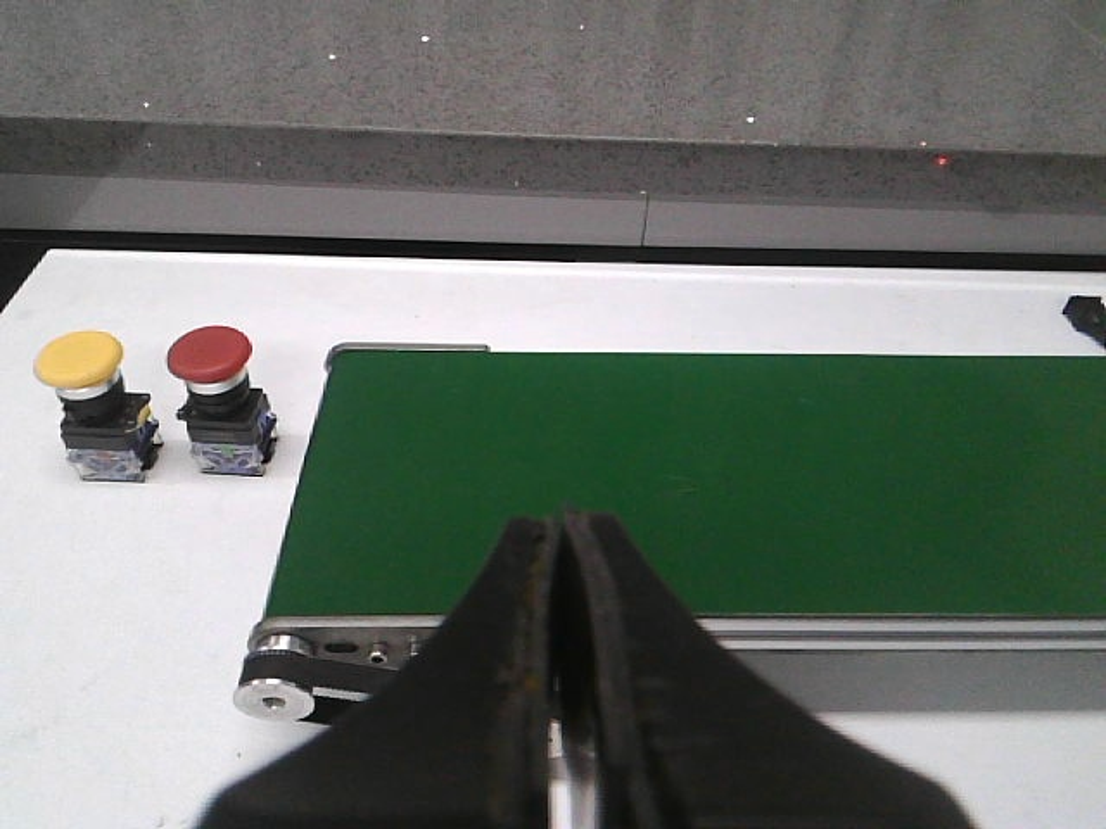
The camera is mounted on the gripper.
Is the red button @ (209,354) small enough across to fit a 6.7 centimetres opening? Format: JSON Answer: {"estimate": true}
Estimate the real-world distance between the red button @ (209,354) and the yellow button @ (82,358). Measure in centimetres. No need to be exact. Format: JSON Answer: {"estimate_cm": 6}
